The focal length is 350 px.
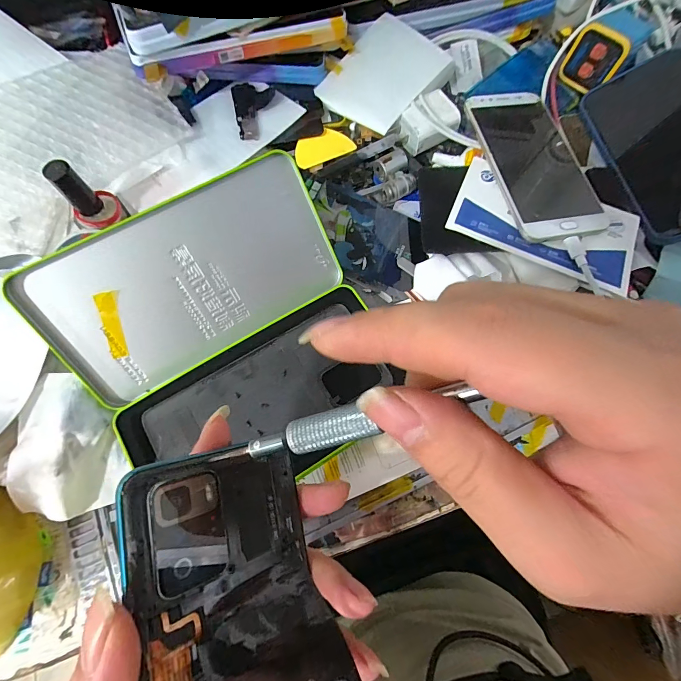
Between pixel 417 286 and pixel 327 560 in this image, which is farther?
pixel 417 286

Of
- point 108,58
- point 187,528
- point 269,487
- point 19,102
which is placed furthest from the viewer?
point 108,58

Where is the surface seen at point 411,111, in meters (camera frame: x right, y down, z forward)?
(0.062, -0.201, 0.310)

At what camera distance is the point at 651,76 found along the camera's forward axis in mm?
320

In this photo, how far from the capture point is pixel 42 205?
262mm

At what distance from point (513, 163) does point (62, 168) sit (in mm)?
436

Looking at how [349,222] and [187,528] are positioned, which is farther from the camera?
[349,222]

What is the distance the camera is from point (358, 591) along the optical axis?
154 millimetres

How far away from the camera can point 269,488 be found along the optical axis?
162 mm

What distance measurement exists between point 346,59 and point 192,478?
37.1cm

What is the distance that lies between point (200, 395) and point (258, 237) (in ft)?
0.390

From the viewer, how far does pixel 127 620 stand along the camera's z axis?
0.359ft

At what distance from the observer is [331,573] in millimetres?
163

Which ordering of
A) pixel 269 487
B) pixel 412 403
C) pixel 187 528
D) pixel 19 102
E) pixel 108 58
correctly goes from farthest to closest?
pixel 108 58 > pixel 19 102 > pixel 269 487 > pixel 187 528 > pixel 412 403

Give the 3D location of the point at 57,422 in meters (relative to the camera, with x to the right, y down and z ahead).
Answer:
(-0.180, 0.052, 0.225)

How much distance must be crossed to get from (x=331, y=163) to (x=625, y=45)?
0.264 meters

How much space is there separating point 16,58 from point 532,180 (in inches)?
19.08

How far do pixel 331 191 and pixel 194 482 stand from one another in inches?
10.07

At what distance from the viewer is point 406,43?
31.7cm

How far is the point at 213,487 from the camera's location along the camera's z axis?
14.2 centimetres

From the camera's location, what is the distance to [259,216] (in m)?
0.249

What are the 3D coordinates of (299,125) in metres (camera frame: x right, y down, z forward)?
(-0.037, -0.194, 0.320)

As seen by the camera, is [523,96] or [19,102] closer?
[19,102]
